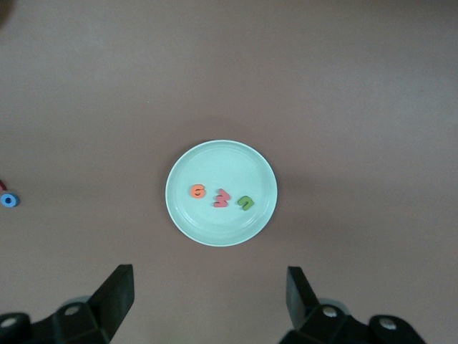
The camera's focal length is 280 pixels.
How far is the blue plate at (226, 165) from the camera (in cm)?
49.8
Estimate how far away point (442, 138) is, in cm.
52.1
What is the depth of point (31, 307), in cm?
54.7
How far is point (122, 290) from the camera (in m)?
0.135
